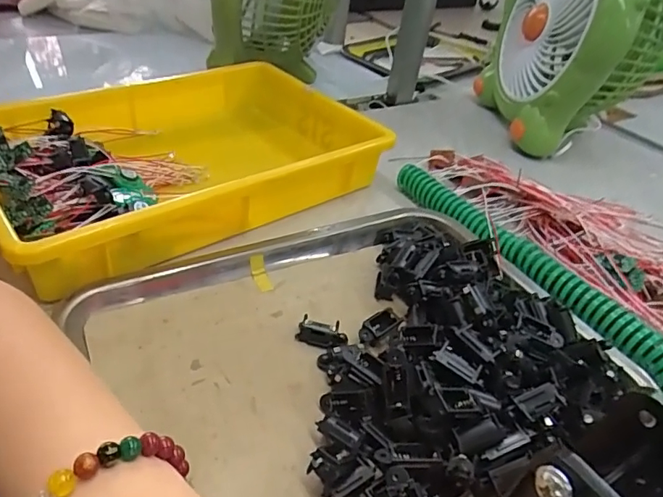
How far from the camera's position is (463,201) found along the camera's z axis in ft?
1.74

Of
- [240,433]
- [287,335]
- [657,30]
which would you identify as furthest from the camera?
[657,30]

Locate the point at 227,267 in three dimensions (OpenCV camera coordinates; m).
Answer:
(-0.083, 0.015, 0.403)

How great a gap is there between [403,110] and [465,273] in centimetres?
43.3

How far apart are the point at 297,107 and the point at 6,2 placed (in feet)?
2.18

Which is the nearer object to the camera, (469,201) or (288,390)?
(288,390)

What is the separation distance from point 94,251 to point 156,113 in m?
0.30

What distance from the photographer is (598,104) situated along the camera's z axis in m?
0.65

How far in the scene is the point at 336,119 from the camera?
0.58 m

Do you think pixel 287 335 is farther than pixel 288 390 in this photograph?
Yes

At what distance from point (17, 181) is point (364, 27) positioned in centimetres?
92.2

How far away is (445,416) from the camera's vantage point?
28.0 cm

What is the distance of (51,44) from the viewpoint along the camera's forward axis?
35.12 inches

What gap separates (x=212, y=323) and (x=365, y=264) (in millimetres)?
141

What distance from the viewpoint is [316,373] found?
0.35 m

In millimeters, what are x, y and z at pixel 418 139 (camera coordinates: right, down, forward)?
(120, -151, 722)

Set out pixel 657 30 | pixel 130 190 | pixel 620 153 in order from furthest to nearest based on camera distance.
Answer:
pixel 620 153 → pixel 657 30 → pixel 130 190

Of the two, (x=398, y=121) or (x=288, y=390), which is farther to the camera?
(x=398, y=121)

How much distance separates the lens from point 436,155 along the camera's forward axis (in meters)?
0.59

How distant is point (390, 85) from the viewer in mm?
748

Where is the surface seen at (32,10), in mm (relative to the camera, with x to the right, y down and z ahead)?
(-539, -428, 886)

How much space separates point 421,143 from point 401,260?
1.176 ft

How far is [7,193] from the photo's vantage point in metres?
0.39
